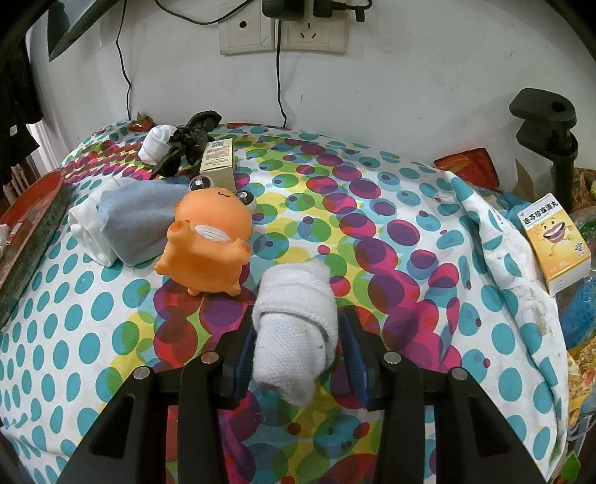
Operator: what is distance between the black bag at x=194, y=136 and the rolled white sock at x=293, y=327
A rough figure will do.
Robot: 0.19 meters
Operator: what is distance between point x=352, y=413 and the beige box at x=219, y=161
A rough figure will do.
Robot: 0.20 meters
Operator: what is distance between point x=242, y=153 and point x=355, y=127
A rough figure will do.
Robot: 0.14 meters
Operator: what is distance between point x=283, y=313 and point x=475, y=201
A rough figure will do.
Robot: 0.17 meters
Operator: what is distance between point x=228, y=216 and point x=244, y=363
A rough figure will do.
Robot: 0.08 meters
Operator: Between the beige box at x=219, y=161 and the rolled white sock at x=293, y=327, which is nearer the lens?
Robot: the rolled white sock
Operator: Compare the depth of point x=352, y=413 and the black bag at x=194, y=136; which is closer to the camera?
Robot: point x=352, y=413
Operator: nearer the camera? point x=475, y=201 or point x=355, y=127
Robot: point x=475, y=201
